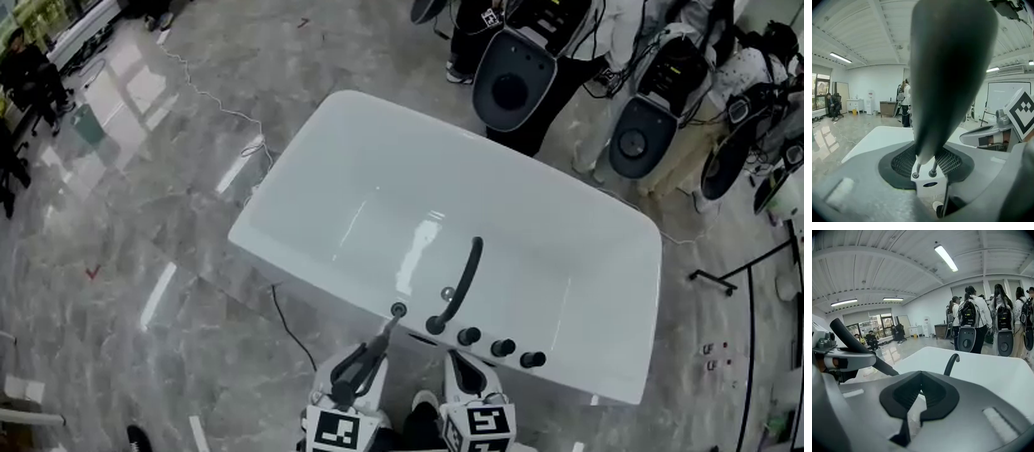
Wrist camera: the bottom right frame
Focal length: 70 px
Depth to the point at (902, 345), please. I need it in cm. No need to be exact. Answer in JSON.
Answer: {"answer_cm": 322}
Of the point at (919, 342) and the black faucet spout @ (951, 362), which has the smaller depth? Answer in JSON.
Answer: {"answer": "black faucet spout @ (951, 362)"}
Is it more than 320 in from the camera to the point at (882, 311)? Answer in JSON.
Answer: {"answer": false}
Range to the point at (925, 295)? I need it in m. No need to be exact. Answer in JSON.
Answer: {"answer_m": 3.28}
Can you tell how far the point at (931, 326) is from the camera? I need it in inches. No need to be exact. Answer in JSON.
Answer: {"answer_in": 149}
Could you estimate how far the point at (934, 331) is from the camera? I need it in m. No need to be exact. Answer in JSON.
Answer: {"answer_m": 3.75}
